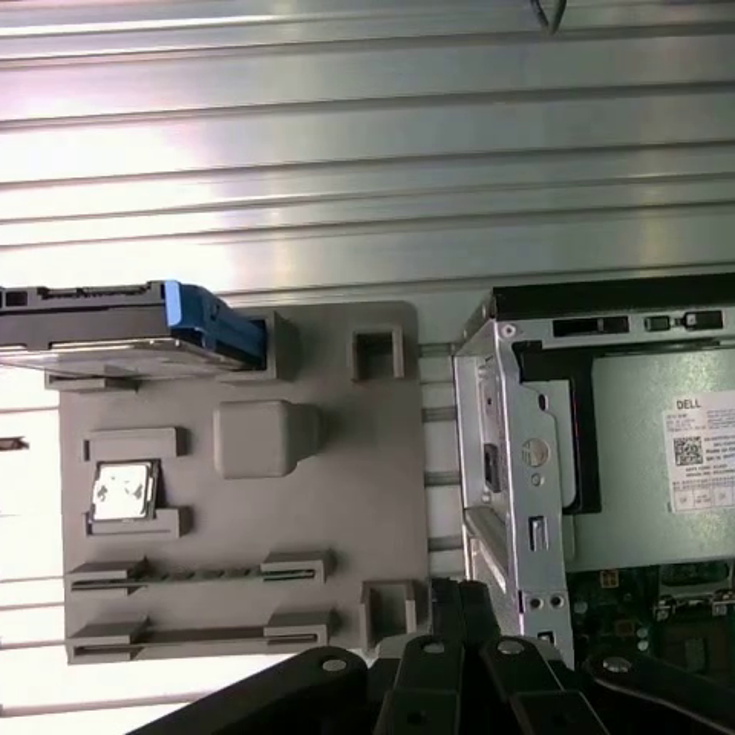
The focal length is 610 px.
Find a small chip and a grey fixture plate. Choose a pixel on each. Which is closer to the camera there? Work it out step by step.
Small chip: at (124, 493), depth ~ 35.1 cm
Grey fixture plate: at (236, 461), depth ~ 22.7 cm
Compare the depths: 22.7 < 35.1
Closer: grey fixture plate
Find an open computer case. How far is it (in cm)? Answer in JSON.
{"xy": [521, 461], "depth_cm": 20.2}
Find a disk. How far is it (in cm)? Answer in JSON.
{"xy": [81, 329], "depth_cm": 21.9}
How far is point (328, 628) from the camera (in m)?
0.347
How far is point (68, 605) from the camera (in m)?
0.357
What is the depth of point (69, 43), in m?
0.381
